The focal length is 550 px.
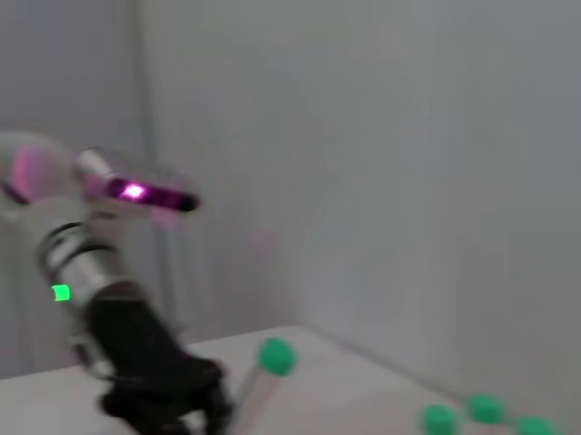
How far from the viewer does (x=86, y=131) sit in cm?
111.0

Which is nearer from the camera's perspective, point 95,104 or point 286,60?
point 286,60

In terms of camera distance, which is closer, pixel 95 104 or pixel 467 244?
pixel 467 244

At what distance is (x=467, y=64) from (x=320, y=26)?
9.67 inches

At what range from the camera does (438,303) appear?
62.6cm

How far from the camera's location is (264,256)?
0.93m

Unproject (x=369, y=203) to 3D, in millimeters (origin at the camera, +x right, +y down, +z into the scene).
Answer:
(93, -20, 697)

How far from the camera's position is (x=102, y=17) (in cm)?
110.0

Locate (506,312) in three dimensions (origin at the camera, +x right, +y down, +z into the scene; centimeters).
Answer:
(20.9, 9.3, 55.2)

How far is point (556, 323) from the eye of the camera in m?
0.51

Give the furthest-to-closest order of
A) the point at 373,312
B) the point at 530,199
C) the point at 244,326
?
the point at 244,326 > the point at 373,312 > the point at 530,199

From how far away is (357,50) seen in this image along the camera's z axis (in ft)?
2.22

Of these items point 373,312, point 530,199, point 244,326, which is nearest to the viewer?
point 530,199

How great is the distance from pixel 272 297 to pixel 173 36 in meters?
0.55

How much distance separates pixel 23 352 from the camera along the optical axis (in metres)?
1.04

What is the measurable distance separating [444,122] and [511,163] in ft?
0.29

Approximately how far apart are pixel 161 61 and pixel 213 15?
234mm

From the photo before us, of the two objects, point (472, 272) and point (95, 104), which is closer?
point (472, 272)

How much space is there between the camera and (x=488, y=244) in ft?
1.83

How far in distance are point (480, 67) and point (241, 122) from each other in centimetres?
47.3

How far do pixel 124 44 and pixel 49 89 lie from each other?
0.18m

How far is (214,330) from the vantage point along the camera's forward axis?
1119 millimetres

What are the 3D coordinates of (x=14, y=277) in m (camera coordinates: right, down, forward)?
(-0.517, 0.109, 1.020)
